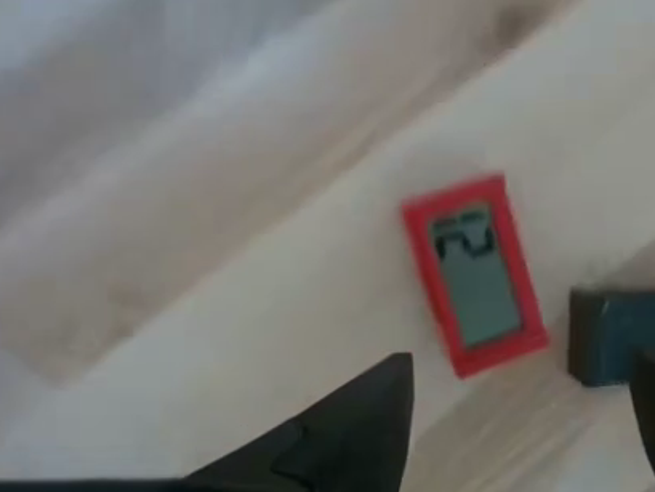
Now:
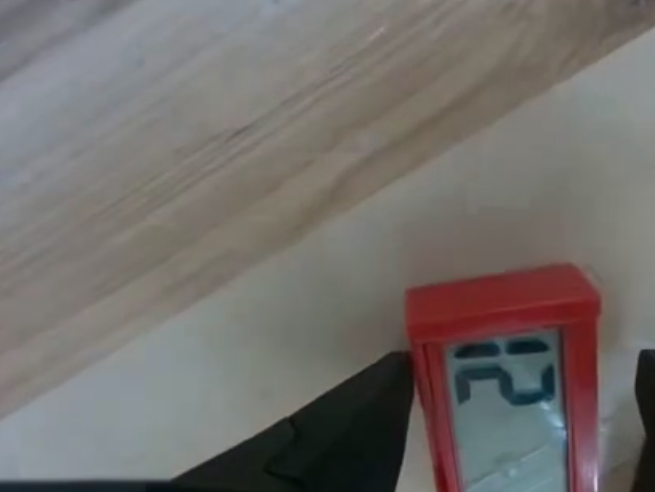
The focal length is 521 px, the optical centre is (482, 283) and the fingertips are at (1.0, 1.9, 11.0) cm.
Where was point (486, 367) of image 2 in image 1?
[451, 234]
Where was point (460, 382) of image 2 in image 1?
[438, 246]
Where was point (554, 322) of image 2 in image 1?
[485, 197]
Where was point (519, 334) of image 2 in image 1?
[467, 209]
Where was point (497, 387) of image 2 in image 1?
[461, 246]
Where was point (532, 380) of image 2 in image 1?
[479, 237]
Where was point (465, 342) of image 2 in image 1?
[436, 217]
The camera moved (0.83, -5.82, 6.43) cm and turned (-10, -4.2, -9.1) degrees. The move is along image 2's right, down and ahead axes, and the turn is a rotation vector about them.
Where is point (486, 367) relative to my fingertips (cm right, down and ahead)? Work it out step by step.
In image 1: (451, 234)
Lens distortion: small
Without the rotation = (451, 234) rotated by (10, 4.2, 9.1) degrees = (505, 139)
Disparity in y = 139 - 367 = -228 px
Pixels from centre = 139 - 283 = -144 px
Depth = (focal length * move down - pixels from centre * move ahead) / disparity = (521 * (-5.82) - (-144) * 6.43) / (-228) = (-3032.22 - (-925.92)) / (-228) = -2106.3 / (-228) = 9.2 cm
Right of the camera = (x - centre x) * depth / focal length = (486 - 482) * 9.2 / 521 = 0.1 cm
Down from the camera = (y - centre y) * depth / focal length = (367 - 283) * 9.2 / 521 = 1.5 cm
From the fingertips = (right, down, depth) - fingertips = (0.1, 1.5, 9.2) - (1.0, 1.9, 11.0) = (-0.9, -0.4, -1.8) cm
Is that point where the fingertips would close? yes
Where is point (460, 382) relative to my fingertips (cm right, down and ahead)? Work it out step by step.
In image 1: (438, 246)
Lens distortion: small
Without the rotation = (438, 246) rotated by (10, 4.2, 9.1) degrees = (489, 149)
Disparity in y = 149 - 382 = -233 px
Pixels from centre = 149 - 283 = -134 px
Depth = (focal length * move down - pixels from centre * move ahead) / disparity = (521 * (-5.82) - (-134) * 6.43) / (-233) = (-3032.22 - (-861.62)) / (-233) = -2170.6 / (-233) = 9.3 cm
Right of the camera = (x - centre x) * depth / focal length = (460 - 482) * 9.3 / 521 = -0.4 cm
Down from the camera = (y - centre y) * depth / focal length = (382 - 283) * 9.3 / 521 = 1.8 cm
From the fingertips = (right, down, depth) - fingertips = (-0.4, 1.8, 9.3) - (1.0, 1.9, 11.0) = (-1.4, -0.1, -1.7) cm
Is that point where the fingertips would close? yes
